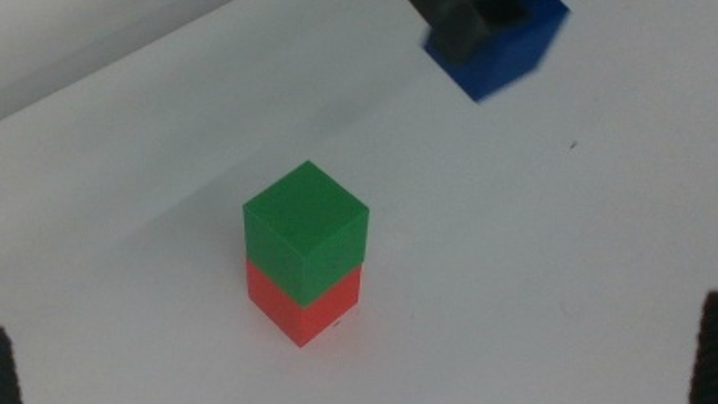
[request] Which sits in front relative to the camera, the point at x=139, y=325 or the point at x=457, y=35?
[reply] point at x=457, y=35
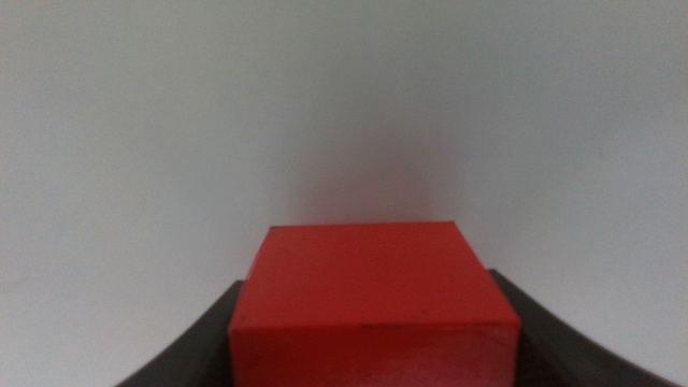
[request] Which sits in front relative to the camera, the point at x=545, y=205 or the red cube at x=371, y=296?
[reply] red cube at x=371, y=296
